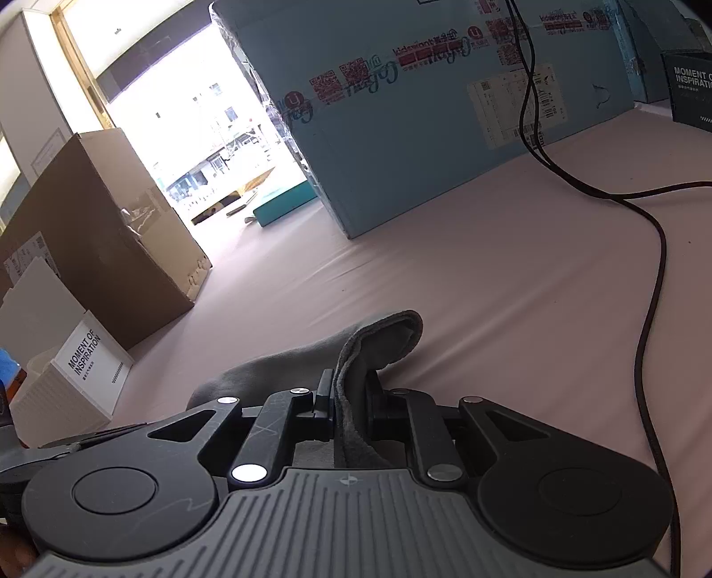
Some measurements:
Question: Give me the depth of the surface at (83, 128). In cm, please. Digits only.
Answer: 122.5

Question: How far is the surface at (279, 178) located from the surface at (481, 378)? In cm, please. Digits only.
Answer: 61.4

Question: Say how far the surface at (528, 130) is from the surface at (382, 189). In cm, please. Digits only.
Answer: 18.5

Question: Roughly how far is the surface at (83, 128) from the surface at (596, 307) in the actual scene? In cm, please. Digits only.
Answer: 213.9

Question: 20 cm: is the surface at (528, 130) farther than that from the camera? Answer yes or no.
Answer: Yes

Question: From the camera, how far is the surface at (481, 378)? In cm, please. Digits only.
Answer: 14.3

Question: Now determine: the surface at (596, 307) or the surface at (279, 178), which is farther from the camera?
Answer: surface at (279, 178)

